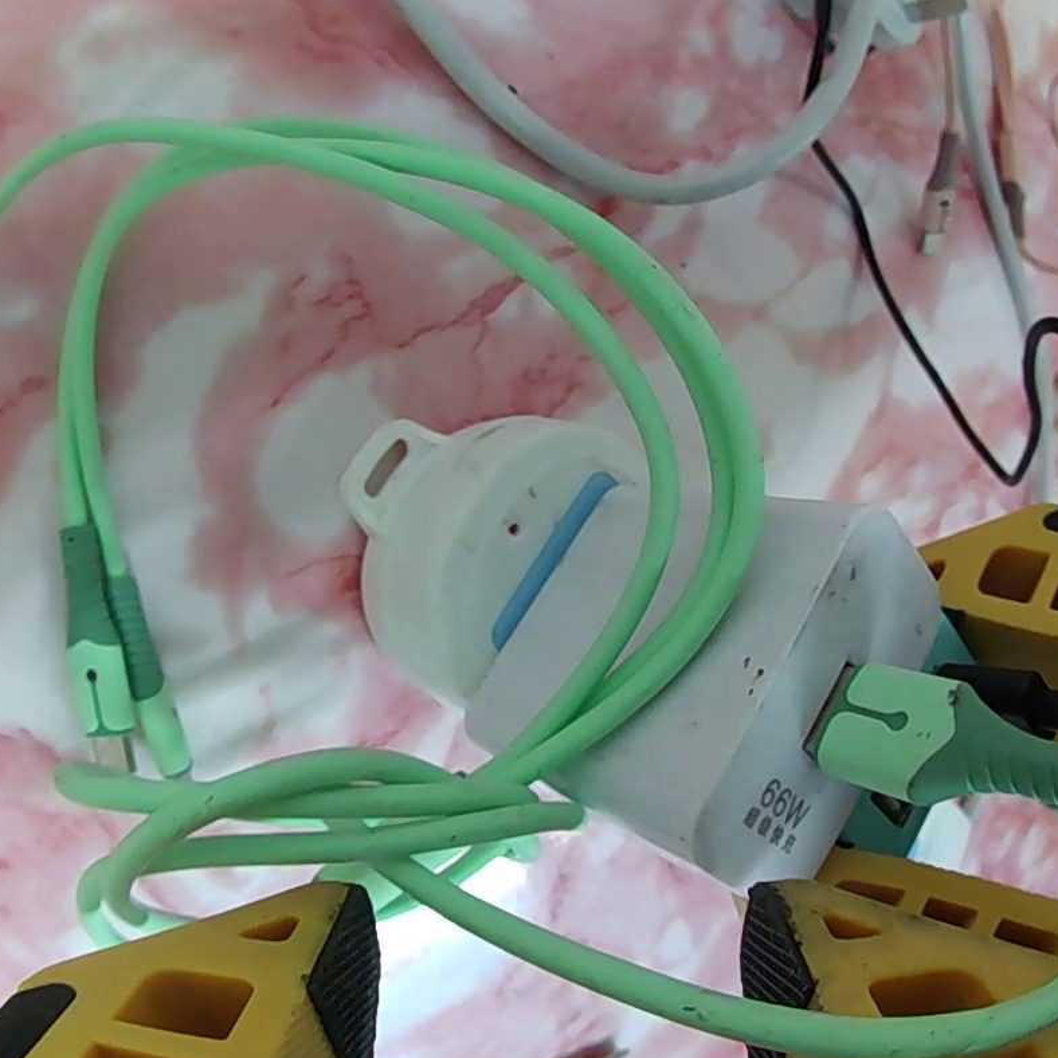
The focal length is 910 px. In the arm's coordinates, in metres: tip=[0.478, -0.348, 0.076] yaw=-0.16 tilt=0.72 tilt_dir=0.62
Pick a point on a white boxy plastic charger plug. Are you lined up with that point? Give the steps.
White boxy plastic charger plug: at (796, 630)
Where the gripper would land if lowered straight down: (300, 744)
Error right in the image ≈ 0.030 m
Error up in the image ≈ 0.028 m
Image right, in the arm's axes = (cos(yaw), sin(yaw)) = (cos(-0.16), sin(-0.16)) = (0.987, -0.159)
Image up, in the arm's axes = (-sin(yaw), cos(yaw)) = (0.159, 0.987)
Move = error right × image right + error up × image up = 0.030 × (0.987, -0.159) + 0.028 × (0.159, 0.987) = (0.034, 0.023) m
New position = tip + move = (0.478, -0.348) + (0.034, 0.023) = (0.512, -0.325) m
Distance to move = √(0.034² + 0.023²) = 0.041 m
Lined up (within 0.02 m)? 0.041 ≥ 0.02, so no
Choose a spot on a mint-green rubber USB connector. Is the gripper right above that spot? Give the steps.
Mint-green rubber USB connector: at (917, 744)
Where the gripper would land if lowered straight down: (300, 744)
Error right in the image ≈ 0.037 m
Error up in the image ≈ 0.016 m
Image right, in the arm's axes = (cos(yaw), sin(yaw)) = (cos(-0.16), sin(-0.16)) = (0.987, -0.159)
Image up, in the arm's axes = (-sin(yaw), cos(yaw)) = (0.159, 0.987)
Move = error right × image right + error up × image up = 0.037 × (0.987, -0.159) + 0.016 × (0.159, 0.987) = (0.039, 0.010) m
New position = tip + move = (0.478, -0.348) + (0.039, 0.010) = (0.517, -0.338) m
Distance to move = √(0.039² + 0.010²) = 0.040 m
Lined up (within 0.02 m)? 0.040 ≥ 0.02, so no
